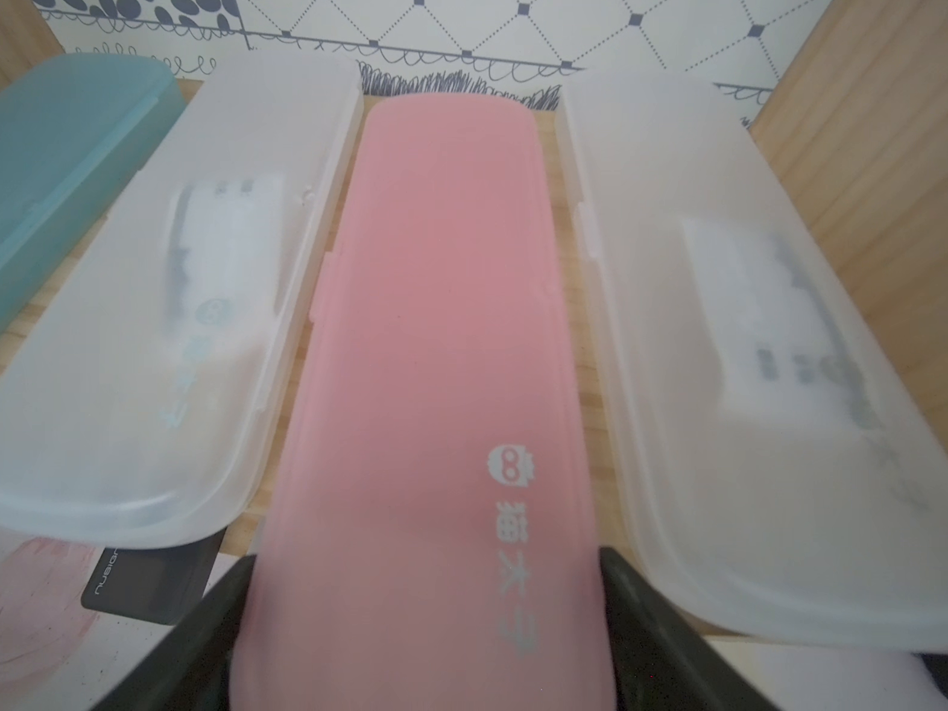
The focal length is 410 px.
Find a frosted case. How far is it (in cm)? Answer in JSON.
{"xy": [116, 441], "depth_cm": 10.2}
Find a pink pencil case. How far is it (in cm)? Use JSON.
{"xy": [425, 596], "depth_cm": 8.0}
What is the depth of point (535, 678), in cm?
7.4
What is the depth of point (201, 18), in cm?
30.9
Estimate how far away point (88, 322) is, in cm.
12.0
